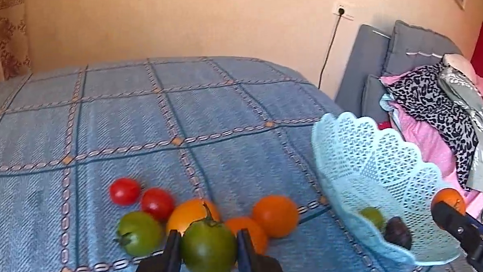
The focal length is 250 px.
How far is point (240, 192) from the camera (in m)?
0.246
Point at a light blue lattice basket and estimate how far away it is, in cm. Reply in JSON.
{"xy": [365, 165], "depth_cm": 28.8}
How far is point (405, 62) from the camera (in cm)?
105.8
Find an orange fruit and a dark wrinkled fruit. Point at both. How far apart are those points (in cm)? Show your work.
Orange fruit: pixel (276, 213), depth ≈ 20.2 cm
Dark wrinkled fruit: pixel (396, 233), depth ≈ 18.3 cm
Difference across the image ≈ 12.3 cm
Depth difference = 20.2 - 18.3 = 1.9 cm
Distance = sqrt(difference across the image^2 + depth difference^2) = sqrt(12.3^2 + 1.9^2) = 12.4 cm
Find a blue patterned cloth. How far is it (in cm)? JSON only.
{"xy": [1, 216], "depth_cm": 17.6}
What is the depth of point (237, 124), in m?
0.326
